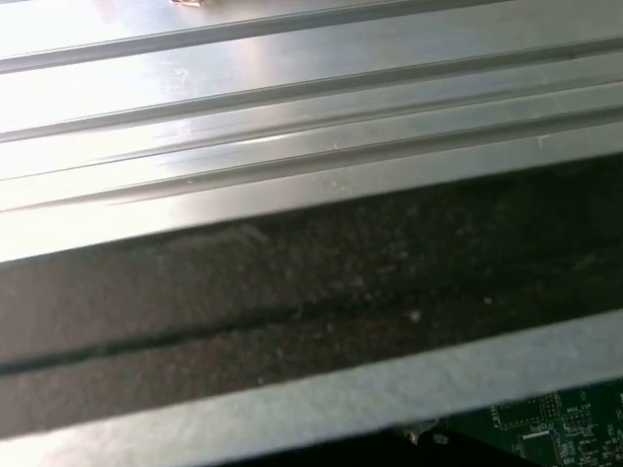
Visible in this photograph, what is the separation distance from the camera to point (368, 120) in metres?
0.21

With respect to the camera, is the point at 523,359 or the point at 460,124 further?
the point at 460,124

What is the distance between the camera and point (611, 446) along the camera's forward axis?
17.5 centimetres

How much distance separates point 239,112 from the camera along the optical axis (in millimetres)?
211

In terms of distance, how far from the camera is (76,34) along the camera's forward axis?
0.21m

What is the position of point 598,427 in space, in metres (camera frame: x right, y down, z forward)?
(0.130, 0.088, 0.177)

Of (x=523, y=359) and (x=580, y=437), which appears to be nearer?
(x=523, y=359)

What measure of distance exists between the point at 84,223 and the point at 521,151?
23.4 cm

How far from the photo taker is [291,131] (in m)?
0.21

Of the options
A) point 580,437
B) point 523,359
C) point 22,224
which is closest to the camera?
point 523,359

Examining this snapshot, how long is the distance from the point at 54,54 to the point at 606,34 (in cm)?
30.1

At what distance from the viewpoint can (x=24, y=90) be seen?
0.21 metres

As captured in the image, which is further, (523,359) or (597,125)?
(597,125)

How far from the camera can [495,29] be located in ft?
0.72

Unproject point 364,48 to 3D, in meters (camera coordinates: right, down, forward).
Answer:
(0.029, -0.100, 0.217)

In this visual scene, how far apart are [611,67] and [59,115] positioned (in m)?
0.30

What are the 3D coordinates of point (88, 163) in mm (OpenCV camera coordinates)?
(-115, -36, 206)

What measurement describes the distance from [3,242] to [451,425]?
23.6 centimetres

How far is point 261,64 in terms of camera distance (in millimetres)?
214

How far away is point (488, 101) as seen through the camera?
218 mm

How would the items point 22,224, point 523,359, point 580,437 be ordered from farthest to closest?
1. point 22,224
2. point 580,437
3. point 523,359

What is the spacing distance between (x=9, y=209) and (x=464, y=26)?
0.855 feet

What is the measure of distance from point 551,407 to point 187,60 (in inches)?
9.69
